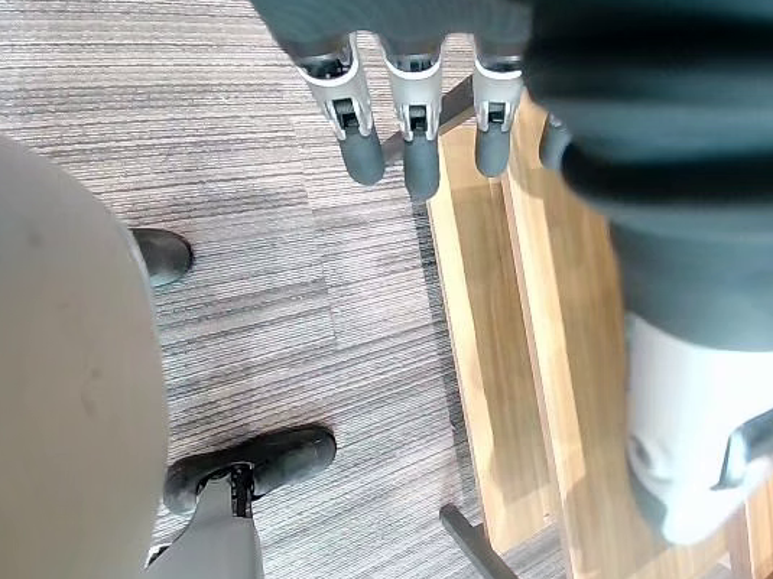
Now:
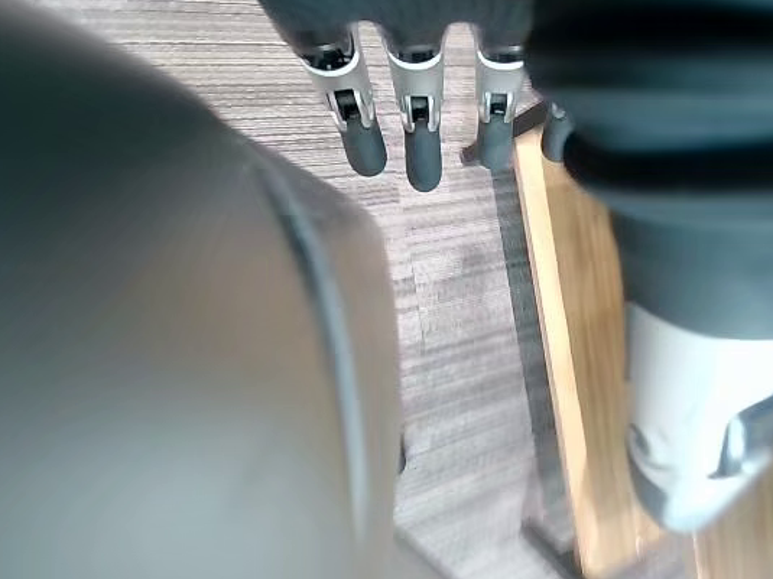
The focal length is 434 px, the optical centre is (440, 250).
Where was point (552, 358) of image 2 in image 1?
[459, 355]
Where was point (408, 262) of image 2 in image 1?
[318, 263]
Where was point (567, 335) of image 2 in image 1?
[473, 332]
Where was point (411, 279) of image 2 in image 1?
[321, 280]
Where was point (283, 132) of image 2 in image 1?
[179, 134]
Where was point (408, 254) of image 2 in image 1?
[318, 256]
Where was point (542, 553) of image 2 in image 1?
[460, 538]
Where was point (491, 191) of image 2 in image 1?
[407, 191]
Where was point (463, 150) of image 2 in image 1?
hidden
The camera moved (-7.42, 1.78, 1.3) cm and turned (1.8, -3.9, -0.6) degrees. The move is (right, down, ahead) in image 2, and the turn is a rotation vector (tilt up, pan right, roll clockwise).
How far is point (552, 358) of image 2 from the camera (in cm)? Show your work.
Match in image 1: (459, 355)
Lens distortion: small
Corrected for the turn = (459, 355) rotated by (-1.8, 3.9, 0.6) degrees = (488, 370)
Disparity in x = 488 - 552 = -64 px
Pixels from centre = 488 - 440 = 48 px
Depth = (focal length × move right - pixels from centre × move ahead) / disparity = (434 × (-7.42) - 48 × 1.3) / (-64) = (-3220.28 - 62.4) / (-64) = -3282.68 / (-64) = 51.3 cm
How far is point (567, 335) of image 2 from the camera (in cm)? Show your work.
Match in image 1: (473, 332)
Lens distortion: small
Corrected for the turn = (473, 332) rotated by (-1.8, 3.9, 0.6) degrees = (502, 347)
Disparity in x = 502 - 567 = -65 px
Pixels from centre = 502 - 440 = 62 px
Depth = (focal length × move right - pixels from centre × move ahead) / disparity = (434 × (-7.42) - 62 × 1.3) / (-65) = (-3220.28 - 80.6) / (-65) = -3300.88 / (-65) = 50.8 cm
